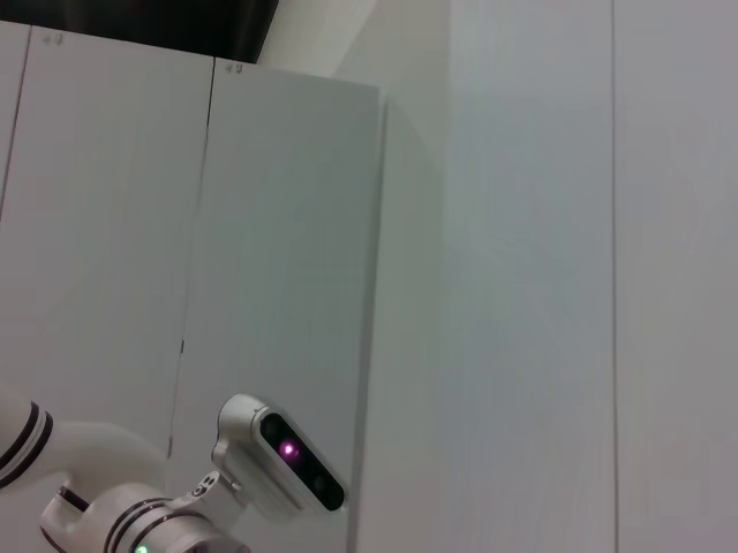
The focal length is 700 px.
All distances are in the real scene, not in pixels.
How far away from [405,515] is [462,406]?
0.275 meters

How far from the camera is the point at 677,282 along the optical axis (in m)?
0.597

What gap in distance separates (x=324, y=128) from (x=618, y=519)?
1.181m

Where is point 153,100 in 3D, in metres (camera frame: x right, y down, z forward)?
(-0.487, -0.390, 1.537)

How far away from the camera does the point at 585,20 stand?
0.789 m

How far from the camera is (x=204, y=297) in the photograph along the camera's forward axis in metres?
1.475

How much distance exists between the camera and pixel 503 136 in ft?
3.109

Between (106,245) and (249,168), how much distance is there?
342 mm

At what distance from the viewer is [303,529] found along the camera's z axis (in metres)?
1.391

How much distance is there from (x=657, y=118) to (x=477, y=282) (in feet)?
1.205

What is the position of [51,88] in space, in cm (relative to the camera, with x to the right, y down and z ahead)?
(-68.8, -40.4, 149.1)

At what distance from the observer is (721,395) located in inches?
21.15

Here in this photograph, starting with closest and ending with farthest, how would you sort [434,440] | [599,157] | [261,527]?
[599,157] < [434,440] < [261,527]

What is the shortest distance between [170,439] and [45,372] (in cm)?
27.4

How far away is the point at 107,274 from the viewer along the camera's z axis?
4.733ft

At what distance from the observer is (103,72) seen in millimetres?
1526

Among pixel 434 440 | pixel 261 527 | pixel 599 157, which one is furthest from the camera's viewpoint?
pixel 261 527

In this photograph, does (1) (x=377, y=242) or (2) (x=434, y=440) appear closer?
(2) (x=434, y=440)

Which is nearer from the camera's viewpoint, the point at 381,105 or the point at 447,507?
the point at 447,507

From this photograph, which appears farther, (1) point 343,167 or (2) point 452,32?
(1) point 343,167

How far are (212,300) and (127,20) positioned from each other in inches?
161.19

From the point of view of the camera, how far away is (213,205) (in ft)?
4.985

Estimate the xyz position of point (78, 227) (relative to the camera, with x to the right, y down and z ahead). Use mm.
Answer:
(-613, -106, 1448)
